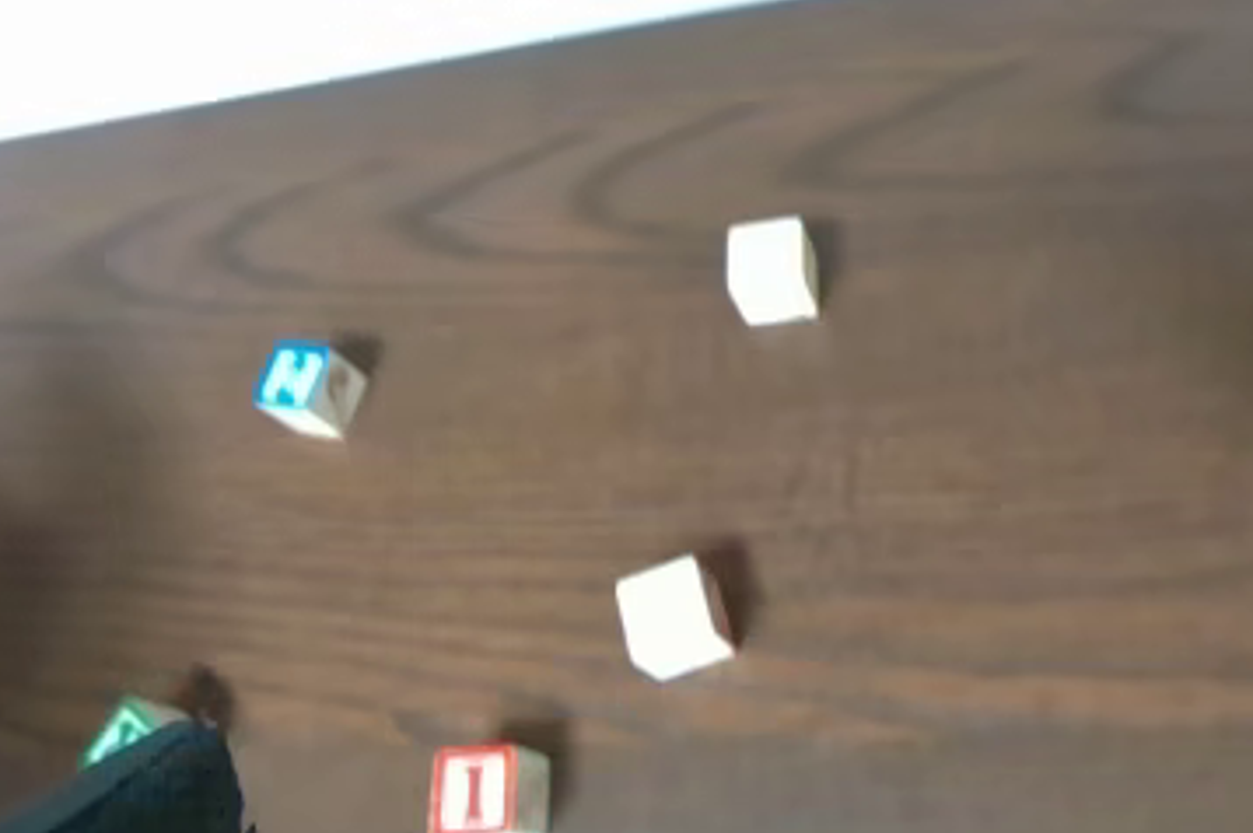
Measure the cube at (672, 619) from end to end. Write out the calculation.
Actual size ≈ 3.9 cm
Opposite edges: (654, 567), (690, 669)
Size in pixels = √((690 − 654)² + (669 − 567)²) = 108 px
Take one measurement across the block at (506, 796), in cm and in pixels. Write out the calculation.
Actual size ≈ 3.9 cm
Opposite edges: (432, 796), (547, 796)
Size in pixels = 547 − 432 = 115 px
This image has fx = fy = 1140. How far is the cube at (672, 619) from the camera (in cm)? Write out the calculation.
Distance = focal length × actual size ÷ size in pixels = 1140 × 3.9 ÷ 108 = 41.2 cm
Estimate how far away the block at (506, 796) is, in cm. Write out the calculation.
Distance = focal length × actual size ÷ size in pixels = 1140 × 3.9 ÷ 115 = 38.7 cm
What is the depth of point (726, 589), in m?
0.43
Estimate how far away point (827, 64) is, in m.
0.53
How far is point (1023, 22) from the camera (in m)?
0.51
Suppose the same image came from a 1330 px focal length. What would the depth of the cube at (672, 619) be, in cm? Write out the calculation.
Distance = focal length × actual size ÷ size in pixels = 1330 × 3.9 ÷ 108 = 48.0 cm
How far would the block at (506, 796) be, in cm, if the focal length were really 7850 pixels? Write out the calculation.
Distance = focal length × actual size ÷ size in pixels = 7850 × 3.9 ÷ 115 = 266.2 cm
